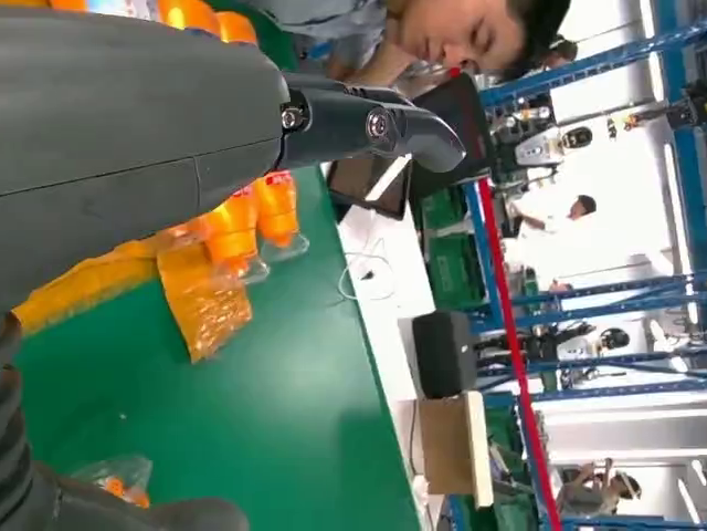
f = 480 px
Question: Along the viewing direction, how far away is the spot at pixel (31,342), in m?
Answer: 0.332

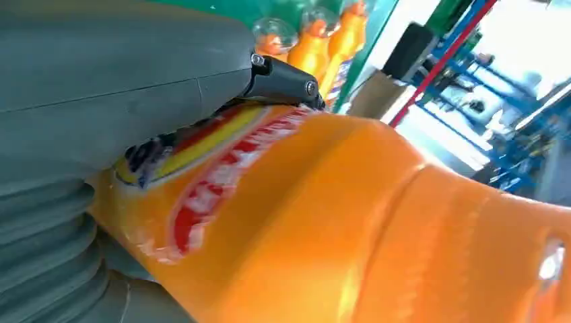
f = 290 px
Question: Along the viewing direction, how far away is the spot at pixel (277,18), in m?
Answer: 0.410

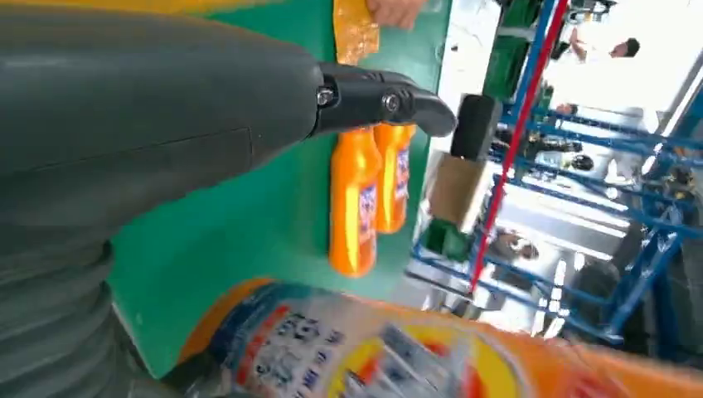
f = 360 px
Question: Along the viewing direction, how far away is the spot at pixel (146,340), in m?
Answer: 0.350

